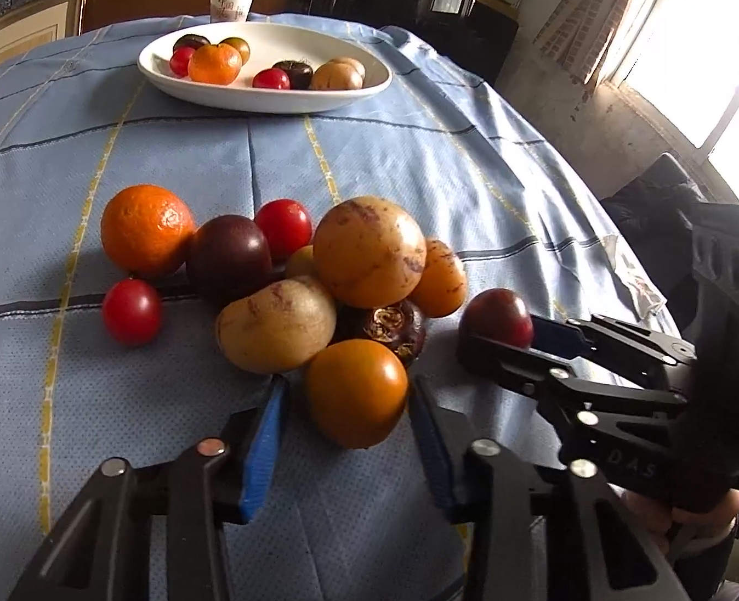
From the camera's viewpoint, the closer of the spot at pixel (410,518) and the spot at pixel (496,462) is the spot at pixel (496,462).
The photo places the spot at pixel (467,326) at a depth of 15.5 cm.
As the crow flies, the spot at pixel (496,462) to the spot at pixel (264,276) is 11.0 cm.
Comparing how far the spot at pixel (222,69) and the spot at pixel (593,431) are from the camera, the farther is the spot at pixel (222,69).
